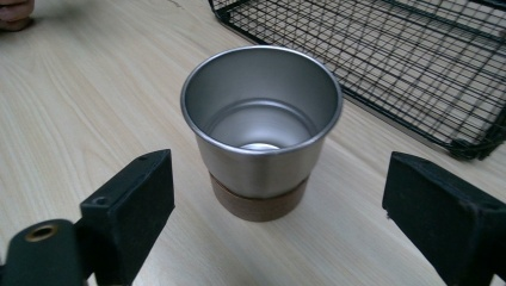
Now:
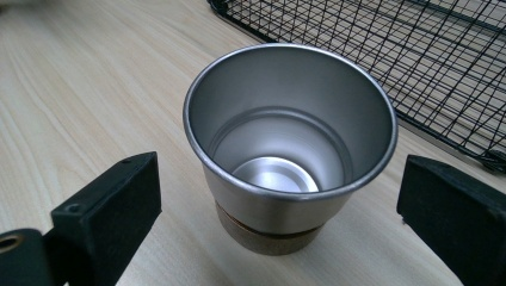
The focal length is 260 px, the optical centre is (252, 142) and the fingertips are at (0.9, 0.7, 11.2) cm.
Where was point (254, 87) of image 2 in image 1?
[241, 82]
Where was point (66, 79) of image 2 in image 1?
[89, 79]
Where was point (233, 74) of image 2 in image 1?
[223, 71]
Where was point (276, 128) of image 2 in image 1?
[262, 117]
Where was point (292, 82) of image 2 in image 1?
[271, 77]
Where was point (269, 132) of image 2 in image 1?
[257, 121]
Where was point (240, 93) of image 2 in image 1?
[230, 87]
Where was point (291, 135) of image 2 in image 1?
[273, 122]
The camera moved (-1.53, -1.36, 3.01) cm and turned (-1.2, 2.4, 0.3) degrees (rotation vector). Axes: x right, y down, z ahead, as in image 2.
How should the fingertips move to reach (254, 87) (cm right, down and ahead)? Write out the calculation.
In image 1: (241, 82)
Lens distortion: small
Without the rotation = (241, 82) rotated by (1.2, -2.4, -0.3) degrees = (230, 76)
Shift in x = 230 - 254 = -24 px
Pixels from centre = 230 - 252 = -22 px
Depth = (focal length * move right - pixels from centre * move ahead) / shift = (260 * (-1.53) - (-22) * 3.01) / (-24) = (-397.8 - (-66.22)) / (-24) = -331.58 / (-24) = 13.8 cm
Right of the camera = (x - centre x) * depth / focal length = (254 - 252) * 13.8 / 260 = 0.1 cm
Down from the camera = (y - centre y) * depth / focal length = (87 - 142) * 13.8 / 260 = -2.9 cm
From the fingertips = (right, down, depth) - fingertips = (0.1, -2.9, 13.8) - (0.9, 0.7, 11.2) = (-0.8, -3.6, 2.6) cm
Between the fingers? no
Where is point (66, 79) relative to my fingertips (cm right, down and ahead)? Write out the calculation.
In image 1: (89, 79)
Lens distortion: small
Without the rotation = (89, 79) rotated by (1.2, -2.4, -0.3) degrees = (72, 72)
Shift in y = 72 - 79 = -7 px, too small to triangulate
Depth by eye: about 22.4 cm
Right of the camera: about -16.2 cm
Down from the camera: about -5.5 cm
From the fingertips = (right, down, depth) - fingertips = (-16.2, -5.5, 22.4) - (0.9, 0.7, 11.2) = (-17.1, -6.2, 11.2) cm
Between the fingers? no
